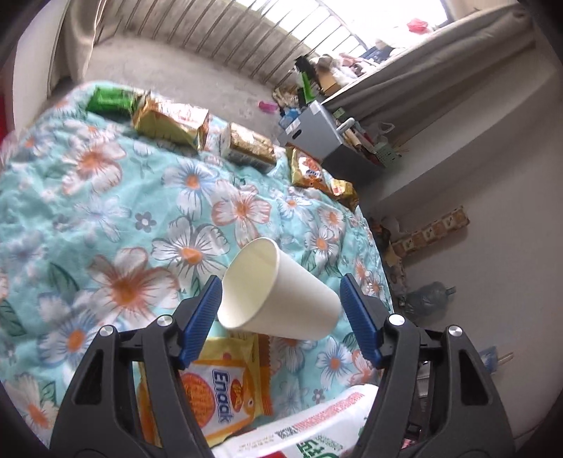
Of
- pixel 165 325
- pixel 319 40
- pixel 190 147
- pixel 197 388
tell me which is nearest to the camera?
pixel 165 325

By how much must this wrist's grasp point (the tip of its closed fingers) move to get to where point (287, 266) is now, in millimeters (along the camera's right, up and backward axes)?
(3, 9, 0)

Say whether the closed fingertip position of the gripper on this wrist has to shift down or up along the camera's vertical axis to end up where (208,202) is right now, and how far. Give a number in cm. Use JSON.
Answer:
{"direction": "up", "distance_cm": 5.6}

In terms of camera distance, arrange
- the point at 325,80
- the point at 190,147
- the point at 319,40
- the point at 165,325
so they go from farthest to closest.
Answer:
the point at 319,40, the point at 325,80, the point at 190,147, the point at 165,325

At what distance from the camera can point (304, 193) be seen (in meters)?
0.312

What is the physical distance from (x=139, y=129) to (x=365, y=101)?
1323 millimetres

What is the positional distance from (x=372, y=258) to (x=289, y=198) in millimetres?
207

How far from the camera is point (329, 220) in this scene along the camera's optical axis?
1.019ft

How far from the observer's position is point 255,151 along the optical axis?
0.273m

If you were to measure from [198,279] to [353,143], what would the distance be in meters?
1.102

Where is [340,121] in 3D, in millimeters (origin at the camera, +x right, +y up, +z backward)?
(335, 604, -1134)

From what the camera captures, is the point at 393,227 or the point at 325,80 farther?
the point at 393,227

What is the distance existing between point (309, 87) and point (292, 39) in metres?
0.807

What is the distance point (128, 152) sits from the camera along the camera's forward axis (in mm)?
159

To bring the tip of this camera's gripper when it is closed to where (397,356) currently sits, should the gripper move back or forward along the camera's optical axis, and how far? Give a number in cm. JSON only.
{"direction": "back", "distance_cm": 7.8}

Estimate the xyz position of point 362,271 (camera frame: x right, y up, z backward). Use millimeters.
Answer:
(128, -76, -330)

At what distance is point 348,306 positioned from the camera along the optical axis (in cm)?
9.9

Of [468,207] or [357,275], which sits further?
[468,207]

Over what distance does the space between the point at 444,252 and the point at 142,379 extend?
6.868 ft

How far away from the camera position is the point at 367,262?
356 millimetres

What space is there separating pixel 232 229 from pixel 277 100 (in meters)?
1.917

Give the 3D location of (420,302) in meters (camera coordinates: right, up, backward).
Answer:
(1.114, -0.635, -1.420)

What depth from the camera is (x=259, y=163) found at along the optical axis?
281 mm

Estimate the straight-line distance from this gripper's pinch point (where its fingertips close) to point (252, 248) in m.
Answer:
0.034

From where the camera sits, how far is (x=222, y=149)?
0.843ft

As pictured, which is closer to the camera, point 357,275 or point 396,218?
point 357,275

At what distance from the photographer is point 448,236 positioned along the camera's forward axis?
4.944 ft
